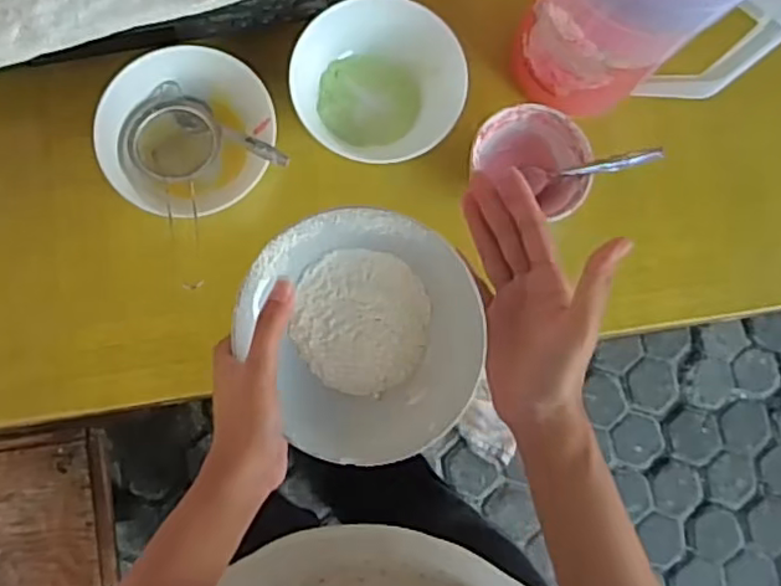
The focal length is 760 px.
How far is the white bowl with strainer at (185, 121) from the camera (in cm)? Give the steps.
Opposite edges: (92, 132), (277, 132)
True span: about 15.8 cm
Span in the image = 277 - 92 = 185 px
Distance from the camera = focal length * true span / span in the image = 760 * 15.8 / 185 = 64.9 cm
